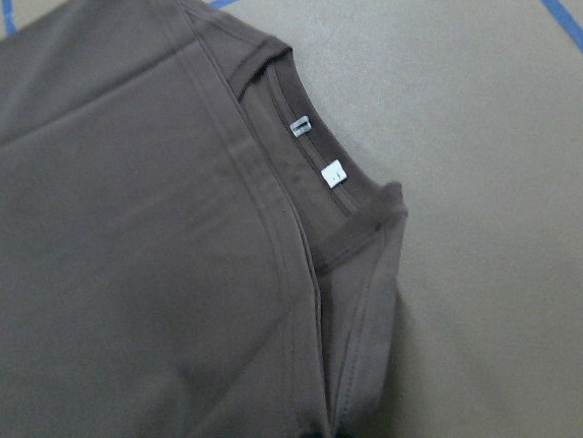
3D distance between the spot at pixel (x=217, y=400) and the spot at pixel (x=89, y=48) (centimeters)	28.5
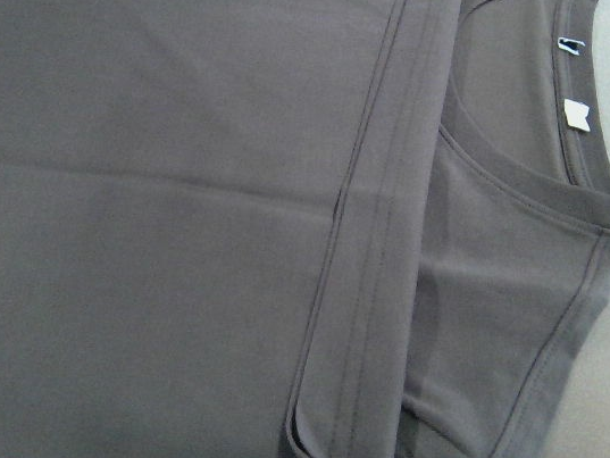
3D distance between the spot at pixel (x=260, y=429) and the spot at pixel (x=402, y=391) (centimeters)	5.5
